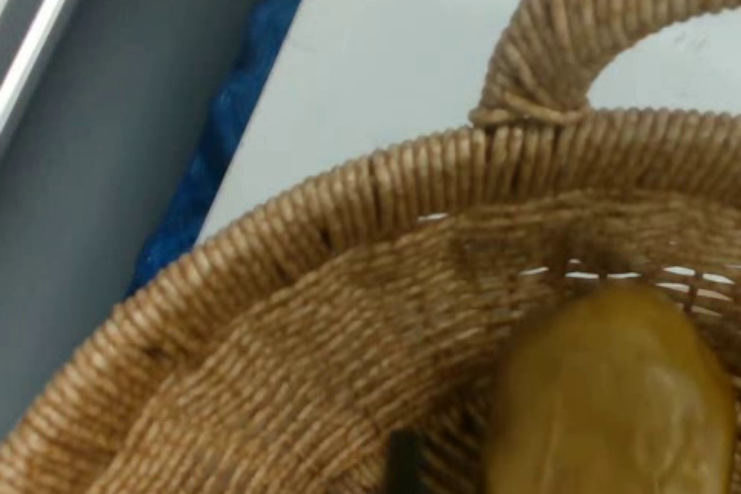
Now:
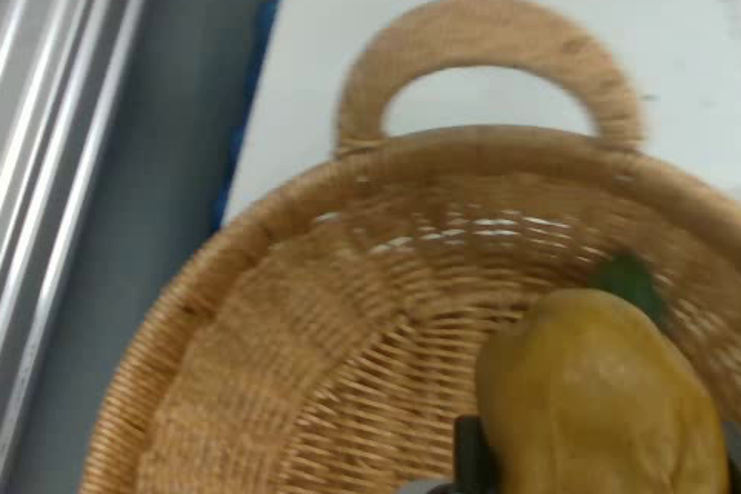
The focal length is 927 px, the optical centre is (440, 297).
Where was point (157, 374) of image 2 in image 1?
[78, 459]
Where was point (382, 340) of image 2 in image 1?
[461, 418]
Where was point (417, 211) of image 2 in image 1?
[580, 236]
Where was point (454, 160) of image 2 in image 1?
[691, 172]
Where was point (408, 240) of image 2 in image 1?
[546, 275]
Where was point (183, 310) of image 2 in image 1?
[145, 352]
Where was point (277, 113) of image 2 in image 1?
[346, 2]
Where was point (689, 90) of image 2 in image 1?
out of view
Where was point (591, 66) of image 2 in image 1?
out of view
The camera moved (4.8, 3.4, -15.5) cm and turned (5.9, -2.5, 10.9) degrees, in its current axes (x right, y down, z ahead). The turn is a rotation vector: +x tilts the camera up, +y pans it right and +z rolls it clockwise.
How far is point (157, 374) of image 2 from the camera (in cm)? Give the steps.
Same point in image 1: (78, 459)
Lens distortion: small
Without the rotation = (78, 459) rotated by (-5.9, 2.5, -10.9) degrees = (161, 619)
Parallax in y = 619 − 374 = 245 px
Pixels from centre = 619 − 297 = 322 px
Depth = (focal length × move down − pixels from centre × move ahead) / parallax = (927 × 3.4 − 322 × (-15.5)) / 245 = (3151.8 − (-4991)) / 245 = 8142.8 / 245 = 33.2 cm
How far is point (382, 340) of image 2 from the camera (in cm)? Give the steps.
Same point in image 1: (461, 418)
Lens distortion: small
Without the rotation = (461, 418) rotated by (-5.9, 2.5, -10.9) degrees = (534, 506)
Parallax in y = 506 − 340 = 166 px
Pixels from centre = 506 − 297 = 209 px
Depth = (focal length × move down − pixels from centre × move ahead) / parallax = (927 × 3.4 − 209 × (-15.5)) / 166 = (3151.8 − (-3239.5)) / 166 = 6391.3 / 166 = 38.5 cm
